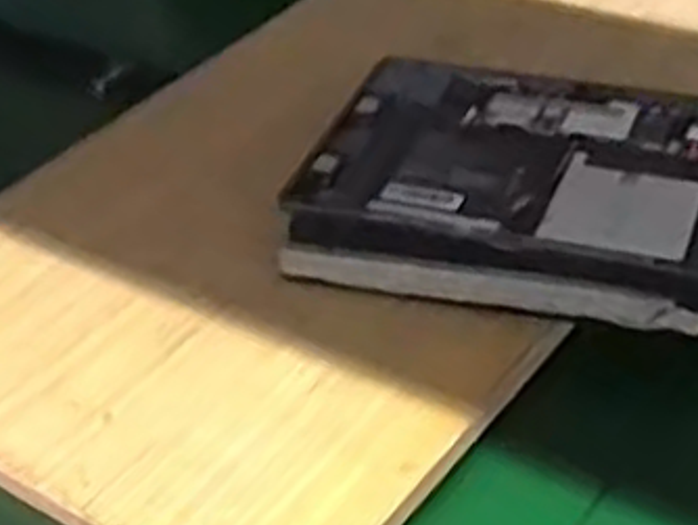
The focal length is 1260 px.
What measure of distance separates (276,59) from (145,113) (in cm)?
9.6

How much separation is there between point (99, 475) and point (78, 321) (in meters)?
0.111

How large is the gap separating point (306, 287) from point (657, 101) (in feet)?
0.785

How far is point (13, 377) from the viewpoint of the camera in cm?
62.2

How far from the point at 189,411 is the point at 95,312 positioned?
0.091m

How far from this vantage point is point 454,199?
2.199ft

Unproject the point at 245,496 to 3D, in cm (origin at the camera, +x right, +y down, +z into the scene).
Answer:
(-4.5, 10.3, 54.9)

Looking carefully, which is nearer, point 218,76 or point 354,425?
point 354,425

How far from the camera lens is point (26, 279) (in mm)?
684

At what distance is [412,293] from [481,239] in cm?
4.4

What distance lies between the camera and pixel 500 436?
0.614 meters

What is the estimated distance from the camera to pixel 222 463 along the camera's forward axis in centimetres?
56.6

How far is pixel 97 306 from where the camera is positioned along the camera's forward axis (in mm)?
655

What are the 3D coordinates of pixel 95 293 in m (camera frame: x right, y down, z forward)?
(-0.135, 0.017, 0.666)

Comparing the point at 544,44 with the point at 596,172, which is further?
the point at 544,44

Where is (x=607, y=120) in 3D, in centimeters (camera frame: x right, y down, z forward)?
(14.8, -8.1, 72.2)

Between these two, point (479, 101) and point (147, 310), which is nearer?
point (147, 310)

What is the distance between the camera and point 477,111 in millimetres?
741

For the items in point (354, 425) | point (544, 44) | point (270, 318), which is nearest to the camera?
point (354, 425)

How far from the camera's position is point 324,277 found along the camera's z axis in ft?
2.144

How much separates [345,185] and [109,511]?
234mm

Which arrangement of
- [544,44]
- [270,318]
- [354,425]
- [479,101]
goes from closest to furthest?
[354,425], [270,318], [479,101], [544,44]

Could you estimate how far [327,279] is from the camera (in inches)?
25.66
